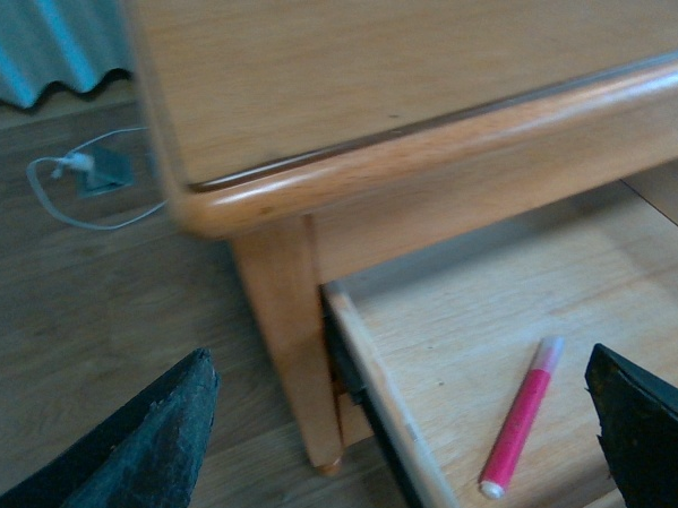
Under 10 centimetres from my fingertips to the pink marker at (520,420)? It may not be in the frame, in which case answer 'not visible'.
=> Nope.
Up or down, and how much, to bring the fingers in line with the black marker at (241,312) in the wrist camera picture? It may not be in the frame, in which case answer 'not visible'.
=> not visible
